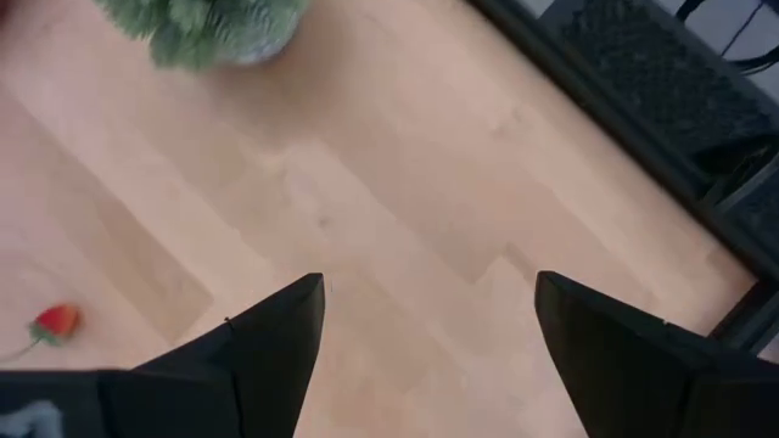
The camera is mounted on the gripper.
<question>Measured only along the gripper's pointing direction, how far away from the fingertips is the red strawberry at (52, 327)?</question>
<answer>5.8 in</answer>
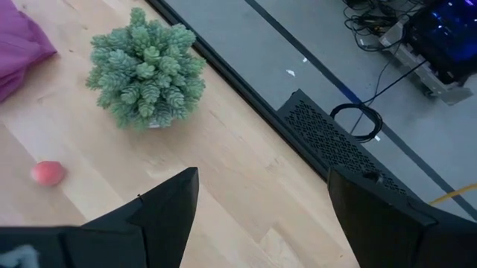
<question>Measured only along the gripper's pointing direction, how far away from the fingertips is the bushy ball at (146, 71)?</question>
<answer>7.5 in</answer>
